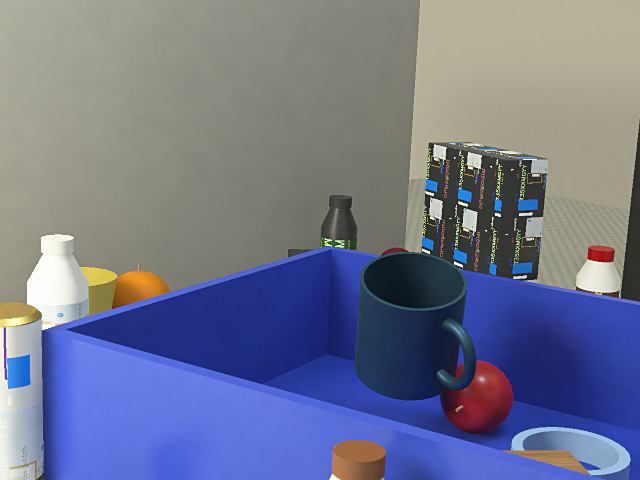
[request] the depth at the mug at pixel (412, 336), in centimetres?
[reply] 81.3 cm.
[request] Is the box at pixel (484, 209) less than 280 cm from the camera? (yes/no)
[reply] Yes.
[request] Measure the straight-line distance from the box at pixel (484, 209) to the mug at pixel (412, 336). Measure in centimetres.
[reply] 40.3 cm.
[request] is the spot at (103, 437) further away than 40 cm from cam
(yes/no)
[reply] Yes.
